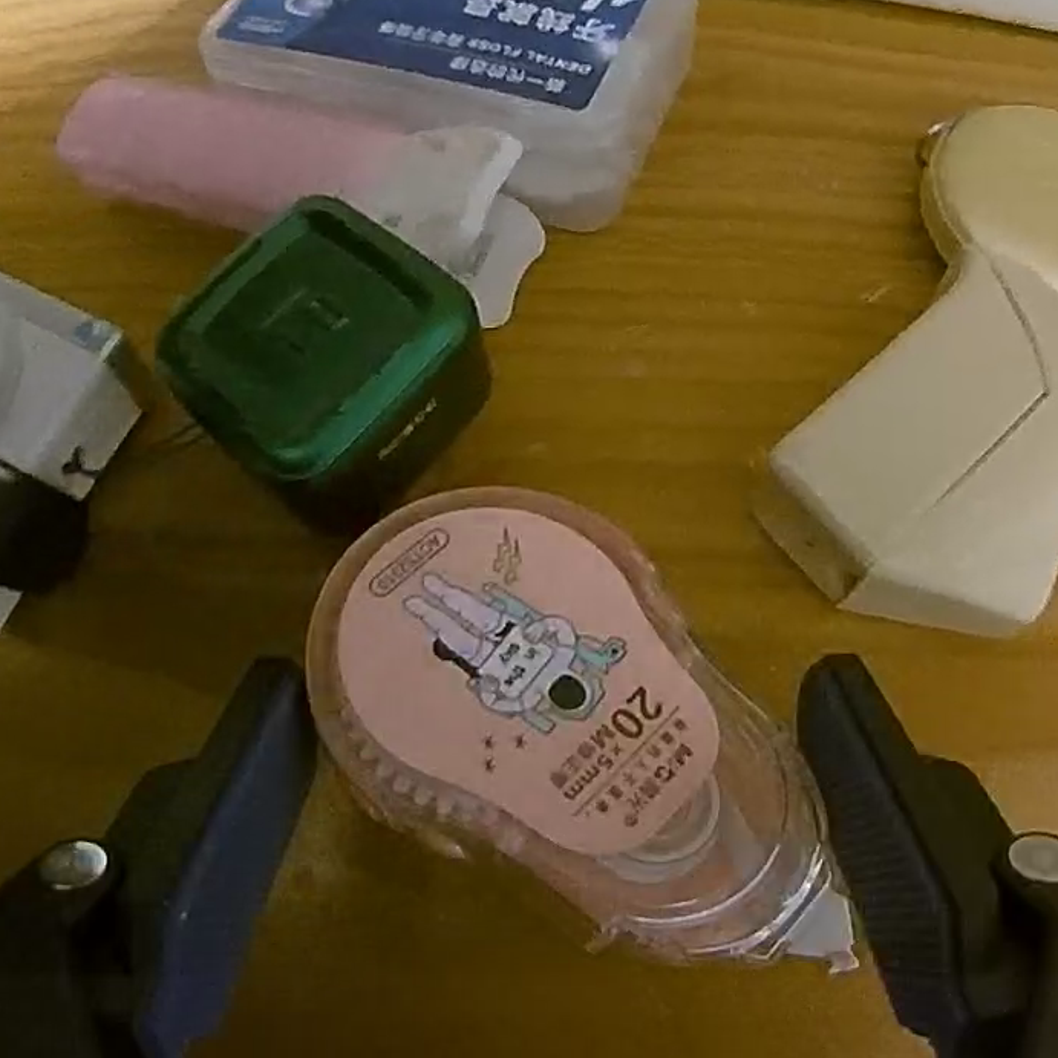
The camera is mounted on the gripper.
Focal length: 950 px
> Viewing this image upside down (turned, not mirrored), which side of the pink hair roller clip is the pink correction-tape dispenser on, left or right?
left
> If this image had been mistakenly mirrored left-to-right, on which side of the pink hair roller clip would the pink correction-tape dispenser appear, right or left?
left
> If the photo is trimmed a little at a time from the top, which of the green cube located at x=326, y=359 or the pink correction-tape dispenser gets cut off first?
the green cube
